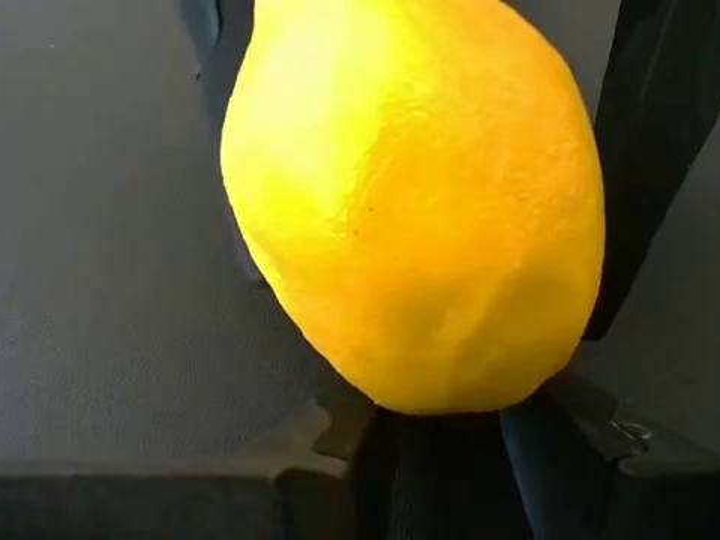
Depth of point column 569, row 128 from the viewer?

5.7 centimetres.

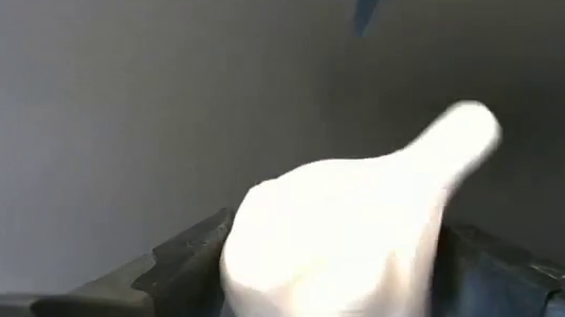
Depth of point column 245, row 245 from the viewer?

7.4 centimetres.

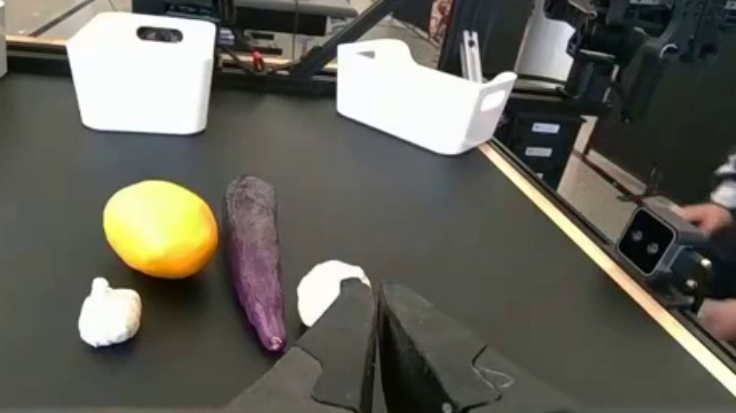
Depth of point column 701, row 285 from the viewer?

40.4 centimetres.

